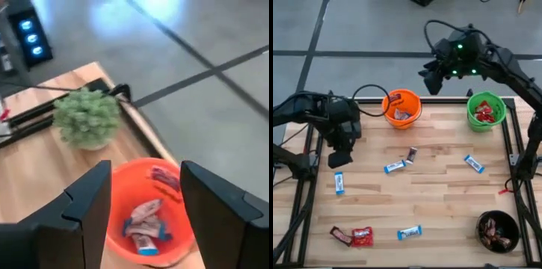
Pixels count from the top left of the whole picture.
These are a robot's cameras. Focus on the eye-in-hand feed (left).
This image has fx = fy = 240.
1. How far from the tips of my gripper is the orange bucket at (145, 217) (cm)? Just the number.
38.3
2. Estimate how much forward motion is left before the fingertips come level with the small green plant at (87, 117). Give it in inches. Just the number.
15.8
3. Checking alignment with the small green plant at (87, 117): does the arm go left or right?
left
